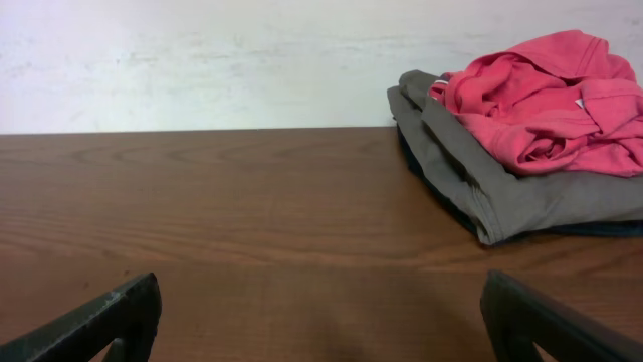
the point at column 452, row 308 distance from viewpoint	0.28 meters.
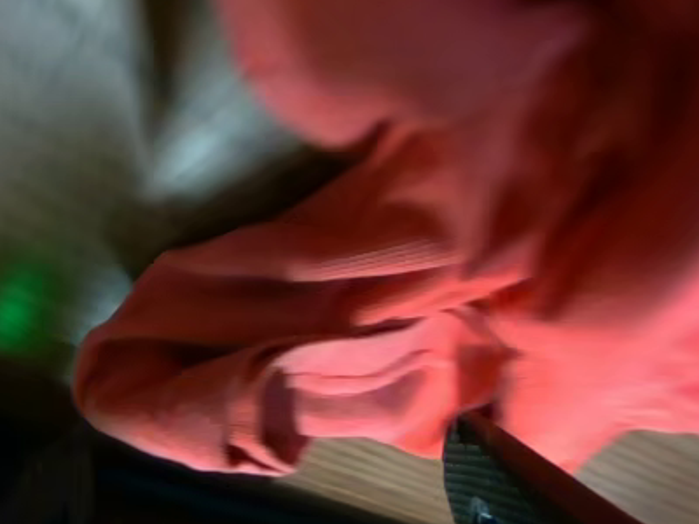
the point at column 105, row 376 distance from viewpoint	0.11 meters.
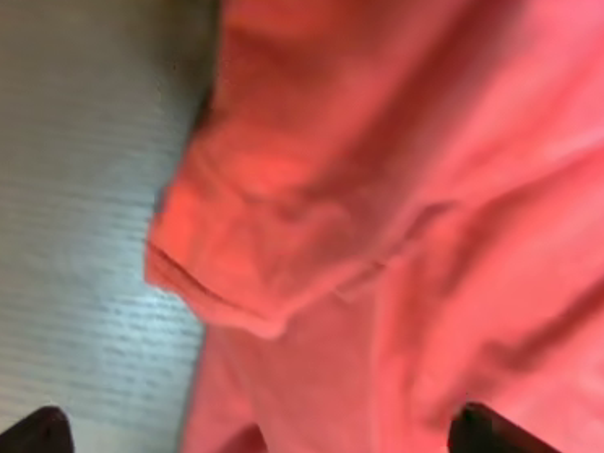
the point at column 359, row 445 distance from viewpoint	0.24 meters.
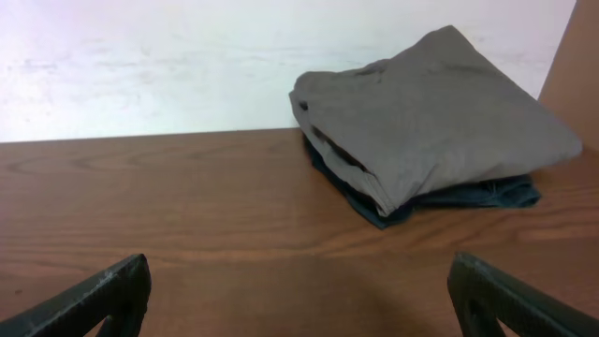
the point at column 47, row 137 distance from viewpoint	0.60 meters.
